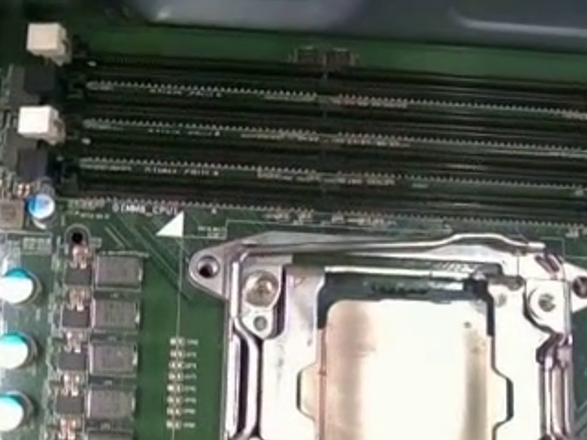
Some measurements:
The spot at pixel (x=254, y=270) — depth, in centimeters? approx. 17.7 cm
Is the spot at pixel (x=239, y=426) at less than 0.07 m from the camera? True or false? false
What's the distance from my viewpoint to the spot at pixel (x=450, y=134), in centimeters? approx. 19.5 cm
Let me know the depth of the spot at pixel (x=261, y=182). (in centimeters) approx. 18.5 cm
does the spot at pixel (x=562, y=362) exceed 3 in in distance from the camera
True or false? true
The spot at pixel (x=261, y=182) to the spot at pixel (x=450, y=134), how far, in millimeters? approx. 51 mm
